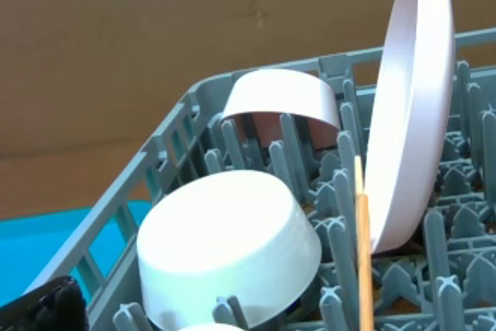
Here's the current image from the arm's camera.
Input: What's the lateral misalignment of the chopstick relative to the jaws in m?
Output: 0.026 meters to the right
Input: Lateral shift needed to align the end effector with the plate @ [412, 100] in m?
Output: 0.044 meters to the right
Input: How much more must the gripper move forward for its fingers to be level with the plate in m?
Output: 0.140 meters
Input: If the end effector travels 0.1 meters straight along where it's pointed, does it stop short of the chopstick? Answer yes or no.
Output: yes
